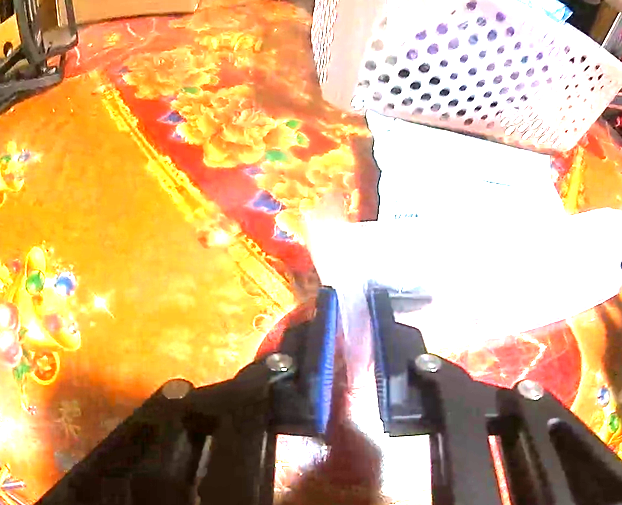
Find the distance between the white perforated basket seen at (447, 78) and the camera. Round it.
roughly 19 centimeters
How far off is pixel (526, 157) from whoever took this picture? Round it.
roughly 21 centimeters
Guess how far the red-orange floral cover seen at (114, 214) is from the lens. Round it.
roughly 16 centimeters
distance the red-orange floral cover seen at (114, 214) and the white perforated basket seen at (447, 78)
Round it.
roughly 22 centimeters
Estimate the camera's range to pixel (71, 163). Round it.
roughly 17 centimeters
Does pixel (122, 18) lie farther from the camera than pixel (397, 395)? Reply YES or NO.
YES
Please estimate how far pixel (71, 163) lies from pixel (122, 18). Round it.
roughly 29 centimeters
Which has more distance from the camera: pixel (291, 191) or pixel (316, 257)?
pixel (291, 191)
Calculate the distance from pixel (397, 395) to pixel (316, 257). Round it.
roughly 8 centimeters
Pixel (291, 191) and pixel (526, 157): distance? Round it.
roughly 18 centimeters
